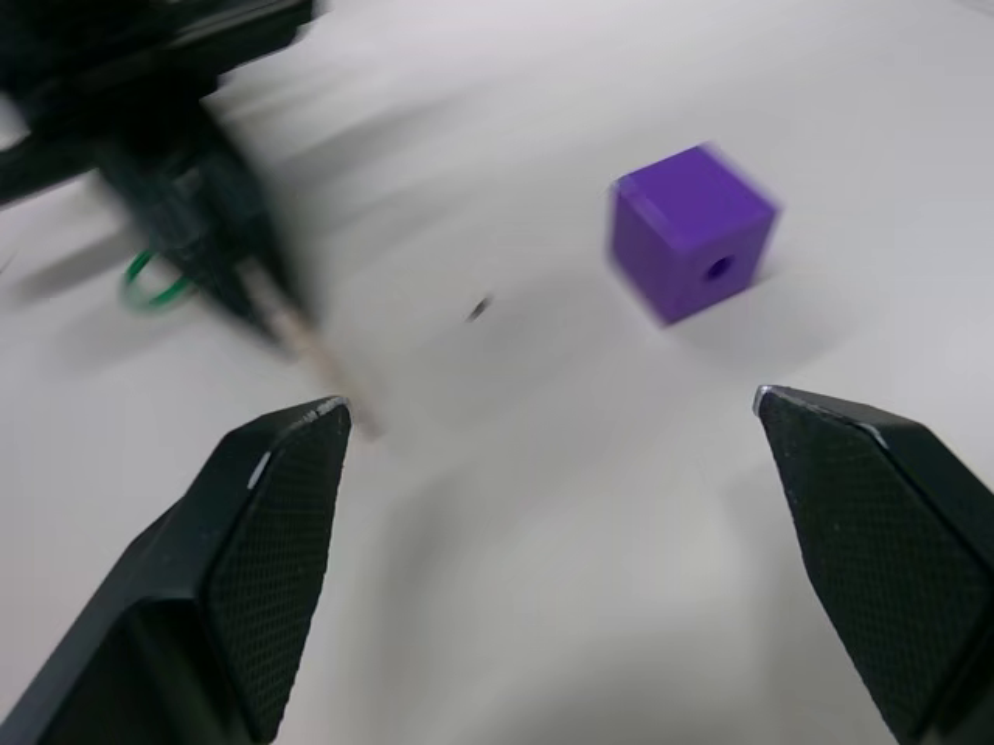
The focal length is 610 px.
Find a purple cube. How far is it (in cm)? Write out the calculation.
Location: (691, 225)
Opposite edges: (620, 265), (760, 195)
Size in the image = sqrt((760 - 620)^2 + (265 - 195)^2) = 157 px
Real size: about 3.9 cm
Depth = focal length * real size / size in the image = 610 * 3.9 / 157 = 15.2 cm
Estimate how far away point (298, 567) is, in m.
0.077
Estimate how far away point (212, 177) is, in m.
0.154
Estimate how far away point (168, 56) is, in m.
0.142
